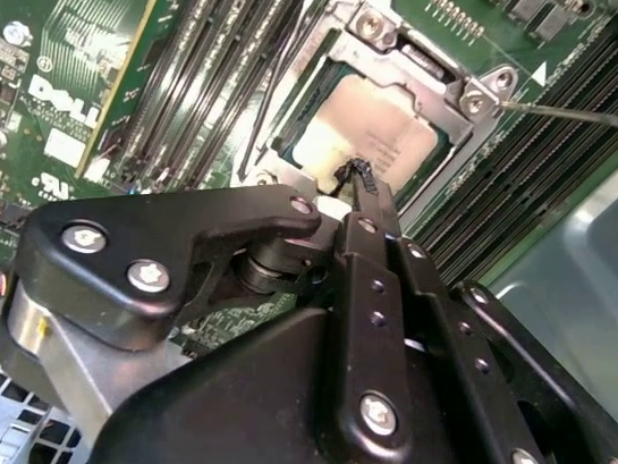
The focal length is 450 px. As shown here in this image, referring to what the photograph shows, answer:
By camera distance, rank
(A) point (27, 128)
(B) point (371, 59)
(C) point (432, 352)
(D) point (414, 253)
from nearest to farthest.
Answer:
(C) point (432, 352), (D) point (414, 253), (B) point (371, 59), (A) point (27, 128)

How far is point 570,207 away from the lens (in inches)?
7.17

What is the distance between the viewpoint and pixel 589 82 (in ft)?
0.509

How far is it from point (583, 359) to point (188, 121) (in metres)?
0.164

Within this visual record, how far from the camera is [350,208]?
146 millimetres

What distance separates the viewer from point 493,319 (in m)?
0.114

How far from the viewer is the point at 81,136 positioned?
17.6 cm

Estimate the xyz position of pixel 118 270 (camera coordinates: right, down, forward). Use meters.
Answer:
(-0.030, 0.006, 0.072)

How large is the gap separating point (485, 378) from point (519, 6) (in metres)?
0.120

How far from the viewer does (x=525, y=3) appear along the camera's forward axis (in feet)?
0.457

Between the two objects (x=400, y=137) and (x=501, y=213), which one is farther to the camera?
(x=501, y=213)

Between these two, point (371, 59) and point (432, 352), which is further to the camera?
point (371, 59)

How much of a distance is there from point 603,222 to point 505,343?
0.323ft

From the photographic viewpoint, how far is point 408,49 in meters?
0.150

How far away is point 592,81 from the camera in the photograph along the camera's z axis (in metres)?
0.155

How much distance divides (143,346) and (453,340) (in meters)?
0.058

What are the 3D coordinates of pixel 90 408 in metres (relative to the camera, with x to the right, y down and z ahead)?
(-0.033, 0.026, 0.068)

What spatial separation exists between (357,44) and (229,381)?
12.0 cm

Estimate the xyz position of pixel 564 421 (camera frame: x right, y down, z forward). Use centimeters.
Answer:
(5.5, 4.1, 9.4)

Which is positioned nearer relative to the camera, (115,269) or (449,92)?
(115,269)

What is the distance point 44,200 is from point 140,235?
0.139 meters

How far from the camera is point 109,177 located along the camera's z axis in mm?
168

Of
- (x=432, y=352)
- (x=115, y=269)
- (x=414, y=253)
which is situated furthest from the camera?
(x=414, y=253)
